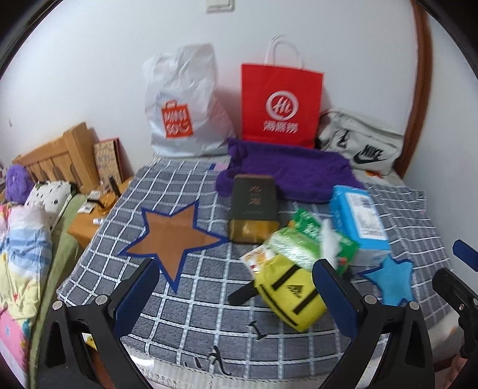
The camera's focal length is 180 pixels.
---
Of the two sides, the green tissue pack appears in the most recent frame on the right.
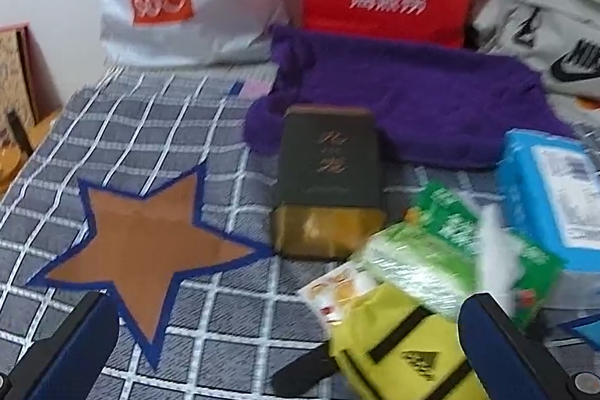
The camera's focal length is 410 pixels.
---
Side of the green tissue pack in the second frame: right.
